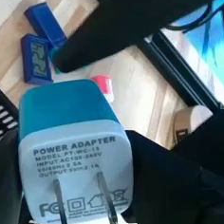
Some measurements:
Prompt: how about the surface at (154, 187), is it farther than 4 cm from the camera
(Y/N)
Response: Y.

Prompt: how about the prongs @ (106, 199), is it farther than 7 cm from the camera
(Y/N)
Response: Y.

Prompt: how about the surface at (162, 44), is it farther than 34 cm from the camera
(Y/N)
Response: Y.

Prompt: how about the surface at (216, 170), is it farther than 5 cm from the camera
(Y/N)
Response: Y.

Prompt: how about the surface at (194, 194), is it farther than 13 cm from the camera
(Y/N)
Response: N.

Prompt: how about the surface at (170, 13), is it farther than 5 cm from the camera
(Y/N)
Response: Y.

